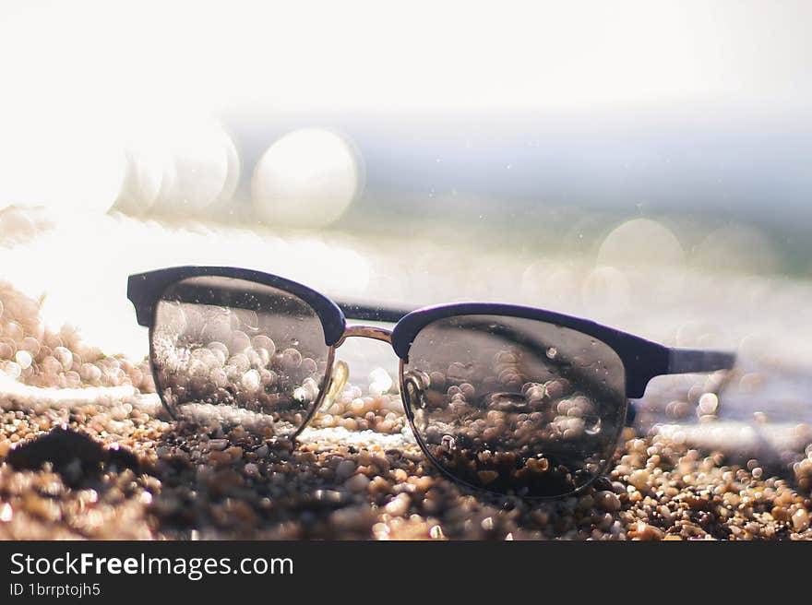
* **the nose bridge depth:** 263 mm
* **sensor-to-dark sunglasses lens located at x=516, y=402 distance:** 233 mm
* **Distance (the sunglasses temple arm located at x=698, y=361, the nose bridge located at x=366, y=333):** 85 mm
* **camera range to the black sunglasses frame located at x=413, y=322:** 246 mm
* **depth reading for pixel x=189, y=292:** 268 mm
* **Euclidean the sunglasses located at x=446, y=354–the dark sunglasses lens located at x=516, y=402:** 22 mm
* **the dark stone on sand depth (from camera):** 220 mm
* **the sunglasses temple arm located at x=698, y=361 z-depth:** 257 mm
